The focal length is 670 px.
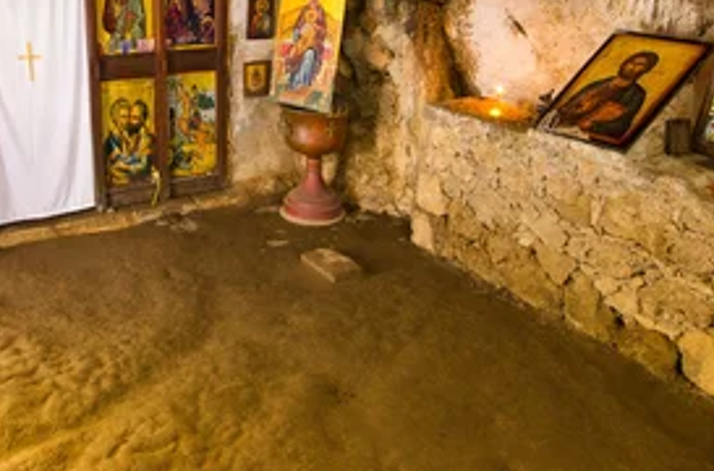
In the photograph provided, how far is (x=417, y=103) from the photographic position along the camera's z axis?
20.2 feet

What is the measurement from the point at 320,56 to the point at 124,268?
8.18 ft

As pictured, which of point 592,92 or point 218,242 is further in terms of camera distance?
point 218,242

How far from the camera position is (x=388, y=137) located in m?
6.51

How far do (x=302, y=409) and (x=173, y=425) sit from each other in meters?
0.72

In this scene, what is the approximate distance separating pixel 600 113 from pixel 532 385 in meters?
1.79

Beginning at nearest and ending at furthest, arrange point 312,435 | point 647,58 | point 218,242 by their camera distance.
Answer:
point 312,435 → point 647,58 → point 218,242

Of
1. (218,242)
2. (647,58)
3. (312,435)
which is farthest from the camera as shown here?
(218,242)

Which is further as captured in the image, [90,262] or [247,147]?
[247,147]

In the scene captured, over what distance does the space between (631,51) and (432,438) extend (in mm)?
2927

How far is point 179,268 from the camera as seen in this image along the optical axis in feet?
17.9

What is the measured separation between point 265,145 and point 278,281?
201cm

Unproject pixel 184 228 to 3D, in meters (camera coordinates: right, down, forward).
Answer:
(-1.64, -0.08, 6.15)

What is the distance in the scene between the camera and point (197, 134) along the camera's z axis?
21.1ft

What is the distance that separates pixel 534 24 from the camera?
18.3 feet

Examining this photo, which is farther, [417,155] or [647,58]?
[417,155]

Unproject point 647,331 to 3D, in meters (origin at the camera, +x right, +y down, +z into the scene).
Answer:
(1.72, 0.53, 4.58)

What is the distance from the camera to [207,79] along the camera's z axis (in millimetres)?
6294

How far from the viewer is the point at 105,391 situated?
4.00 metres

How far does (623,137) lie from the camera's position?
443 centimetres

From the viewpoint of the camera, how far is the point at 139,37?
574 cm

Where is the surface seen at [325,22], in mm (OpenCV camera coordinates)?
(-298, -1908, 5781)

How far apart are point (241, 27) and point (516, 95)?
2.63 metres
